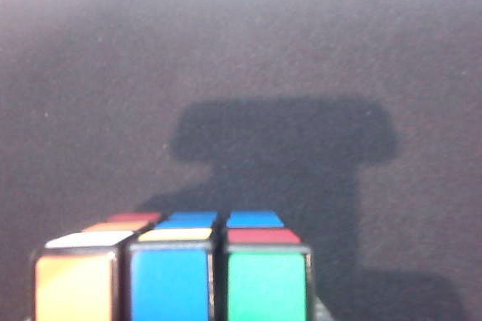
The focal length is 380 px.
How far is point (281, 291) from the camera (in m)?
0.075
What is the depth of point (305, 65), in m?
0.147
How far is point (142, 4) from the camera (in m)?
0.170
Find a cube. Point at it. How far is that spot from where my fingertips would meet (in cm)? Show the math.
Where the fingertips would meet: at (186, 280), depth ≈ 9.6 cm
Cube: at (77, 265), depth ≈ 7.6 cm
Forward = object depth - fingertip depth = 7.6 - 9.6 = -2.0 cm
Right of the fingertips ≈ -2.0 cm
Down from the fingertips ≈ -1.1 cm
Distance = √(forward² + right² + down²) = √((-2.0)² + (-2.0)² + (-1.1)²) = 3.0 cm
